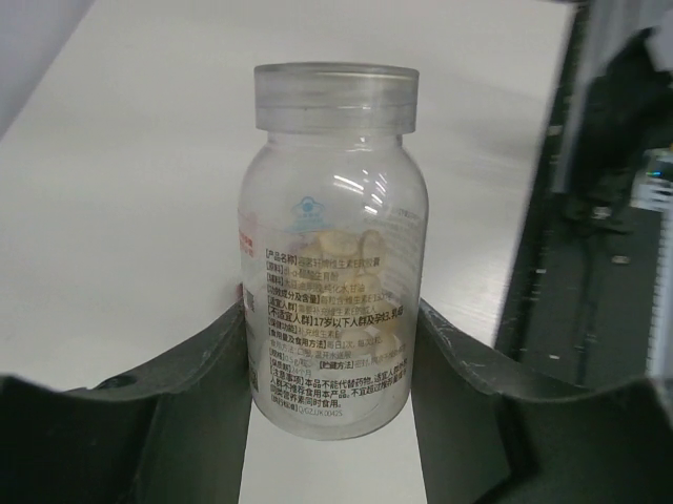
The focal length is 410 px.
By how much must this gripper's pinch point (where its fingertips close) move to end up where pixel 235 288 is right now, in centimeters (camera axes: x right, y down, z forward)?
(-11.9, 2.0, 32.1)

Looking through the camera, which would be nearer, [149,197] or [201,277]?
[201,277]

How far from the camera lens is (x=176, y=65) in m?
0.58

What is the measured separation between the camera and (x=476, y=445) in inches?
2.62

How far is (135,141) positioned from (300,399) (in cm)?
54.6

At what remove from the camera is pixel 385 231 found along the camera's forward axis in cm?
9.5

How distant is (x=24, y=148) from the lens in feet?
1.84

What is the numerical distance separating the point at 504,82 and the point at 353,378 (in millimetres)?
534

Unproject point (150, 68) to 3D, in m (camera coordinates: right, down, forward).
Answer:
(-0.271, -0.268, 0.584)

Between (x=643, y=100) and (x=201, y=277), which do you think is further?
(x=201, y=277)

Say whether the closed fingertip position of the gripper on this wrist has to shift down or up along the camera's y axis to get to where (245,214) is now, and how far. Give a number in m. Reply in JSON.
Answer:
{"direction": "up", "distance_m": 0.028}

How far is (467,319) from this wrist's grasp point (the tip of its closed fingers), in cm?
32.4

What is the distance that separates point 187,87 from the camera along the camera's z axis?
22.33 inches

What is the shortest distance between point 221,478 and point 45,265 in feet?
1.73

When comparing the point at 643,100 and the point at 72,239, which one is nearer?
the point at 643,100

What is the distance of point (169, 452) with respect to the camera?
71 mm

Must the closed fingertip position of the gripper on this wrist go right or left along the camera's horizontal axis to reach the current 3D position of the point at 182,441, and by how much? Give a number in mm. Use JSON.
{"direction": "left", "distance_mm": 28}

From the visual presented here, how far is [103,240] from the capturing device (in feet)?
1.66

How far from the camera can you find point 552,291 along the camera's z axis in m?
0.44

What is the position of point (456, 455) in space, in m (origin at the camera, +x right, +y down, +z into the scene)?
(0.023, 0.039, 0.079)

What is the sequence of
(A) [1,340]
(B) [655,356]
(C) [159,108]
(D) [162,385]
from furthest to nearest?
(C) [159,108] > (A) [1,340] > (B) [655,356] > (D) [162,385]

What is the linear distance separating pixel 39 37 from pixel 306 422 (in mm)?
722

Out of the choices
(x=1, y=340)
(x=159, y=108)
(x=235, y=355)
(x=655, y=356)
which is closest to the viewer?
(x=235, y=355)

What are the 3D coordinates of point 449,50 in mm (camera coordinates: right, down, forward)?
(147, -275, 548)

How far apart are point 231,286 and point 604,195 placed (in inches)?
16.91

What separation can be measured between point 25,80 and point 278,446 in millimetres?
610

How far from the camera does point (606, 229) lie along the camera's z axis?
1.457 ft
